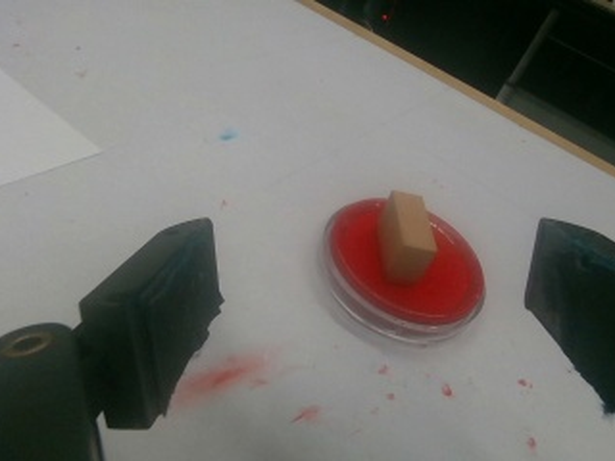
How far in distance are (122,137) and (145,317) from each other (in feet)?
0.602

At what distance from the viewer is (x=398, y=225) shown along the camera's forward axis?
0.555ft

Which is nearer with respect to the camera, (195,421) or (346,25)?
(195,421)

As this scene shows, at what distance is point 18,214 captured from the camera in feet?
0.572

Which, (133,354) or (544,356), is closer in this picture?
(133,354)

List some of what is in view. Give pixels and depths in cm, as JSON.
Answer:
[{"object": "small tan block", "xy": [406, 237], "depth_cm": 16.3}, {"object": "dish", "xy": [433, 300], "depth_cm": 17.5}]

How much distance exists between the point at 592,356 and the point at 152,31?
0.350 meters

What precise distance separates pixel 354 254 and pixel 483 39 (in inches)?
62.36

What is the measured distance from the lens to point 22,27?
27.9 cm

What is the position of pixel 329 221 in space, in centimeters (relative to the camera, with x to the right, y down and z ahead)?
(1.1, -0.4, 19.8)

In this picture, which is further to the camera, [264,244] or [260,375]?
[264,244]

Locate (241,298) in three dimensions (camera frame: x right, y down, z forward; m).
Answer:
(-0.026, 0.028, 0.171)

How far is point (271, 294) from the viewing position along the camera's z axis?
0.577 ft

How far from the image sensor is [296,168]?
24.6cm

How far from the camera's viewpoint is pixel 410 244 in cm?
16.1

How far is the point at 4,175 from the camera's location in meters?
0.187

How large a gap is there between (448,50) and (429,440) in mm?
1689

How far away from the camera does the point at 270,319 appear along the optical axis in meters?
0.167
